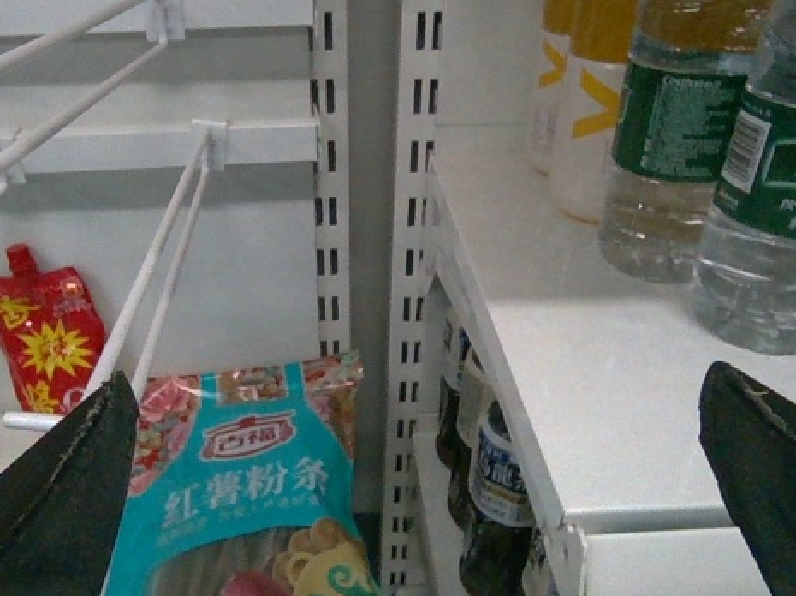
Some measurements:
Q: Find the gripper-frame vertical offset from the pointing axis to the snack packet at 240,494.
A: 32.7 cm down.
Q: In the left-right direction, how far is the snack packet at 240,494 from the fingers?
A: 8.8 cm to the left.
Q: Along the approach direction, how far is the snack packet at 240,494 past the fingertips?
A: 26.0 cm.
